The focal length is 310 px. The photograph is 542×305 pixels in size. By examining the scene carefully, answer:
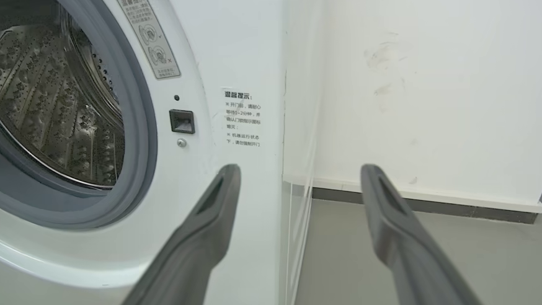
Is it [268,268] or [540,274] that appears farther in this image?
[540,274]

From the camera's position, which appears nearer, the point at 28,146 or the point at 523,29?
the point at 28,146

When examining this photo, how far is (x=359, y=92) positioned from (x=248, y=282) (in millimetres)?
654

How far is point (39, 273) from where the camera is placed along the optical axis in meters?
0.448

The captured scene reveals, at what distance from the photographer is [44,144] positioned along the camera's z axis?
0.632 meters

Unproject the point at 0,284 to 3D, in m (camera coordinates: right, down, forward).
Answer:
(-0.419, 0.204, 0.484)

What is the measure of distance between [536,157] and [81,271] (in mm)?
1096

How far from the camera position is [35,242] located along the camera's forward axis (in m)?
0.446

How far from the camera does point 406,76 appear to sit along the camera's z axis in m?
0.801

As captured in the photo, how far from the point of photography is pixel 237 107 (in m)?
0.257

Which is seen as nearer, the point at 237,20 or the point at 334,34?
the point at 237,20

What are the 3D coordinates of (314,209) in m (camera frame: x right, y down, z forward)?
(0.140, 0.185, 0.977)

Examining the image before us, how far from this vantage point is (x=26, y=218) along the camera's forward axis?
424 mm

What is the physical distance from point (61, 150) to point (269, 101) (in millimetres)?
596

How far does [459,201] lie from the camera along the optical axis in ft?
2.938

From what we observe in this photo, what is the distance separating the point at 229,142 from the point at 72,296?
1.228ft

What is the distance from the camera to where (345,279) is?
72.5 cm

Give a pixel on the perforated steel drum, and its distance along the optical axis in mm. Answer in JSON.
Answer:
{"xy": [43, 97], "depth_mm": 665}
